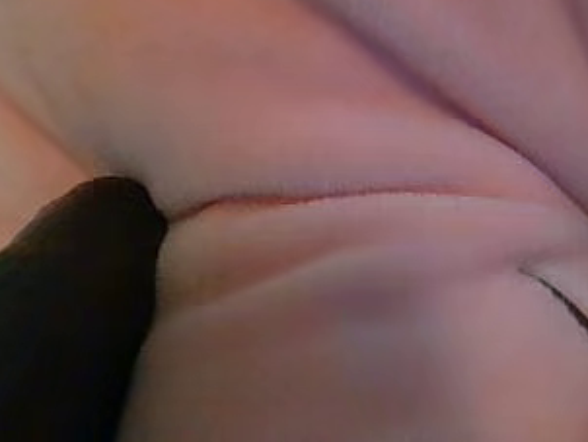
1. The surface at [36, 84] is how far from the camera?
9.4 centimetres
2. Along the viewing direction, how far away is the surface at [331, 306]?
7.6 centimetres
3. Along the viewing direction, how far away is the surface at [201, 150]?
8.2 centimetres
